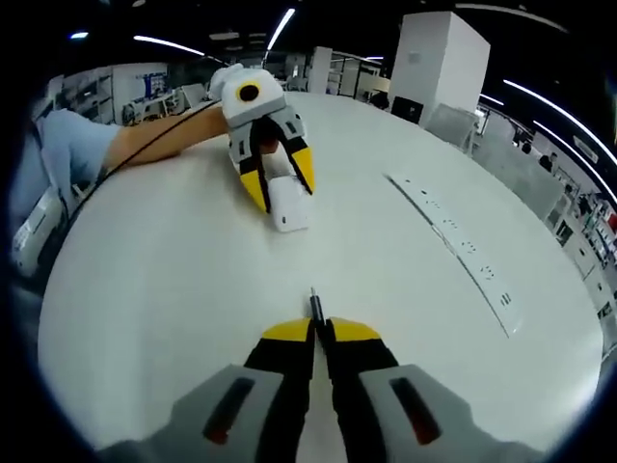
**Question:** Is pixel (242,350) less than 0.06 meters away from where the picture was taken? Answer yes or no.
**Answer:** No

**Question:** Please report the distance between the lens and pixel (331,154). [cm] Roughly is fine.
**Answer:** Somewhere near 36 centimeters.

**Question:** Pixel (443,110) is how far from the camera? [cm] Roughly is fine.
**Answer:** The camera is 148 centimeters from pixel (443,110).

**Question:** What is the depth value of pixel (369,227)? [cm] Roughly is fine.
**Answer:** About 22 centimeters.

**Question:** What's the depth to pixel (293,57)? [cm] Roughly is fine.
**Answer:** About 450 centimeters from the camera.

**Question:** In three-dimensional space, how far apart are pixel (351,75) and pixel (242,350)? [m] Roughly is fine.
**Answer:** It's about 6.61 meters.

